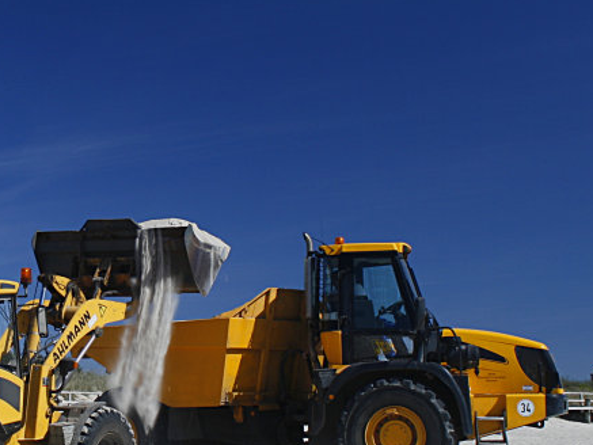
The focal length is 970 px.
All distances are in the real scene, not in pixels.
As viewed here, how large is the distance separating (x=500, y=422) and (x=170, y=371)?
174 inches

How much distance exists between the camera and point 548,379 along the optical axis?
44.0 feet

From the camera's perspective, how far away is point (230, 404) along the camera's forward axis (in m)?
13.2

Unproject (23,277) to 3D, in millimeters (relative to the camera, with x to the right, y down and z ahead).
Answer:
(-3055, 615, 10607)

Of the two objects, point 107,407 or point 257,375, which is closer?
point 107,407

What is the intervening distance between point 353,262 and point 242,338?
1825 millimetres

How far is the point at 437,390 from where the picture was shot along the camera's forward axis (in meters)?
13.0

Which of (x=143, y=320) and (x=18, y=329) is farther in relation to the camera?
(x=143, y=320)

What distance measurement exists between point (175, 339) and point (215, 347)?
58 centimetres

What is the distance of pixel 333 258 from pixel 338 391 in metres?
1.80

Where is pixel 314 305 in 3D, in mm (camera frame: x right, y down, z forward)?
(235, 1161, 13527)

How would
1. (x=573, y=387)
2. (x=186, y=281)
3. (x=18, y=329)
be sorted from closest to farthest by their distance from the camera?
(x=18, y=329) → (x=186, y=281) → (x=573, y=387)

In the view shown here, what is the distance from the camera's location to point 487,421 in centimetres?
1318

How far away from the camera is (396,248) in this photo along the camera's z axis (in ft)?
43.6

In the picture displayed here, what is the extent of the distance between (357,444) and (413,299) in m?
2.06

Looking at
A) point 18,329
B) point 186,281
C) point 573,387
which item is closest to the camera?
point 18,329

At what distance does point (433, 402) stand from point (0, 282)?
18.8 ft

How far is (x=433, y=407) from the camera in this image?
41.4 feet

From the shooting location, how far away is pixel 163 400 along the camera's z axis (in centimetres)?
1316

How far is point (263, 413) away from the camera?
13.7 meters

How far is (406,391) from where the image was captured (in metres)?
12.7

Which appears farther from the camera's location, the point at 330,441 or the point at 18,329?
the point at 330,441

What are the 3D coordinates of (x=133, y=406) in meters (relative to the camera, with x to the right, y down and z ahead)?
(-2.18, 2.48, 12.80)
